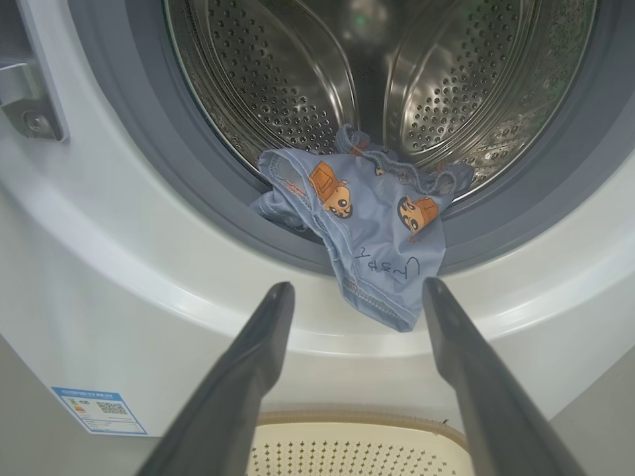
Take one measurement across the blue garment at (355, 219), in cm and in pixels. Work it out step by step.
Physical size ≈ 13.5 cm
Endpoints: (273, 189), (444, 252)
Apparent size = sqrt((444 - 273)^2 + (252 - 189)^2) = 182 px
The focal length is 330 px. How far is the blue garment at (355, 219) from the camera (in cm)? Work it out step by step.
Distance from the camera = focal length * physical size / apparent size = 330 * 13.5 / 182 = 24.5 cm
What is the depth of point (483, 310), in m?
0.289
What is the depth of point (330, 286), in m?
0.266
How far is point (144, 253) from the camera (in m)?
0.229
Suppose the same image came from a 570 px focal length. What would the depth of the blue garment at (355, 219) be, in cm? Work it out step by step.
Distance from the camera = focal length * physical size / apparent size = 570 * 13.5 / 182 = 42.3 cm
